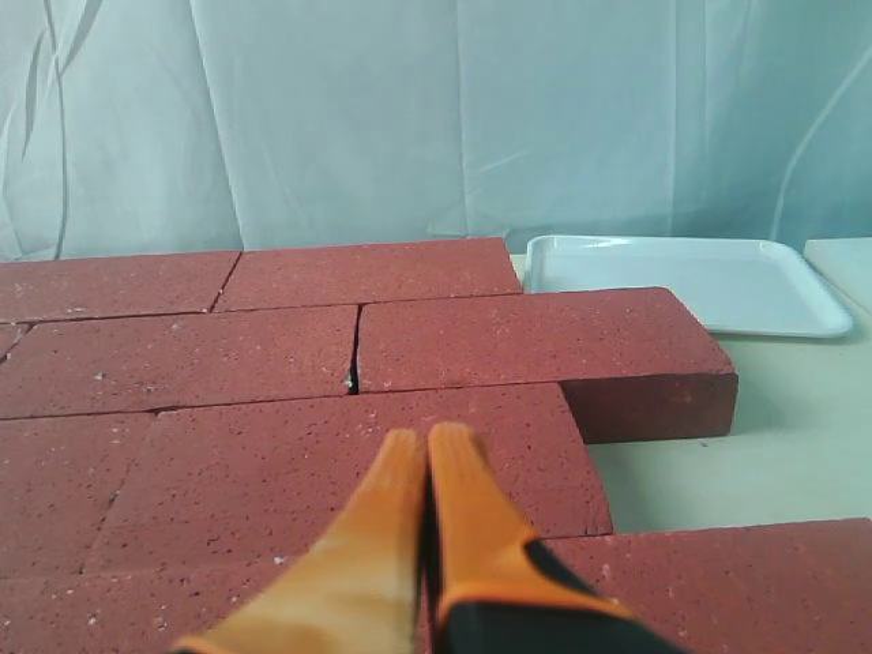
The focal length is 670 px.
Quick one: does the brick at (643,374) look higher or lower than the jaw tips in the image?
higher
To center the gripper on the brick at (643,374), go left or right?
right
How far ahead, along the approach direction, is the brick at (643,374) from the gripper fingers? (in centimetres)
26.9
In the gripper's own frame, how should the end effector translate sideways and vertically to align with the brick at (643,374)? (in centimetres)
13.2 to the right, 11.6 down
